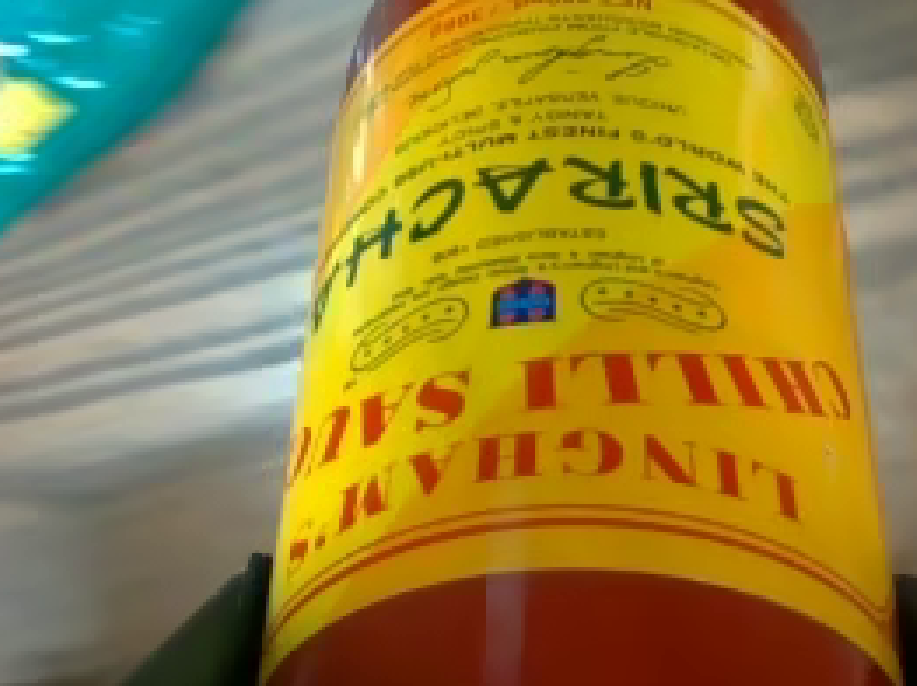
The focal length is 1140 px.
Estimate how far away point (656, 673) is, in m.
0.070
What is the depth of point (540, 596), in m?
0.073
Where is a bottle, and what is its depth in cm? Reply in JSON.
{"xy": [579, 624], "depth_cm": 7.1}
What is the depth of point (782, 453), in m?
0.083
